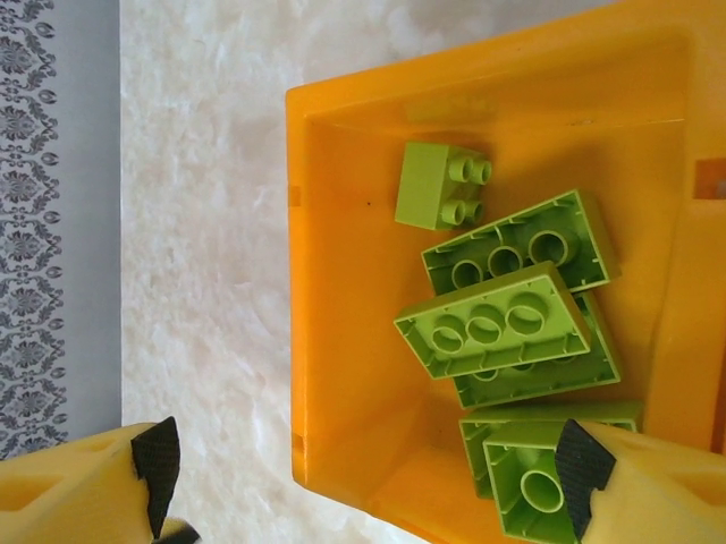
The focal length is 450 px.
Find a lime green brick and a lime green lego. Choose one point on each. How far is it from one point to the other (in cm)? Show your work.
Lime green brick: at (560, 231), depth ≈ 14.9 cm
Lime green lego: at (445, 178), depth ≈ 16.4 cm
Difference in the image plane ≈ 4.2 cm
Depth difference = 16.4 − 14.9 = 1.5 cm
Total distance = √(difference in the image plane² + depth difference²) = √(4.2² + 1.5²) = 4.5 cm
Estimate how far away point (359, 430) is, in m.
0.180
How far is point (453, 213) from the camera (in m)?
0.166
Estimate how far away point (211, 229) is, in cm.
33.4
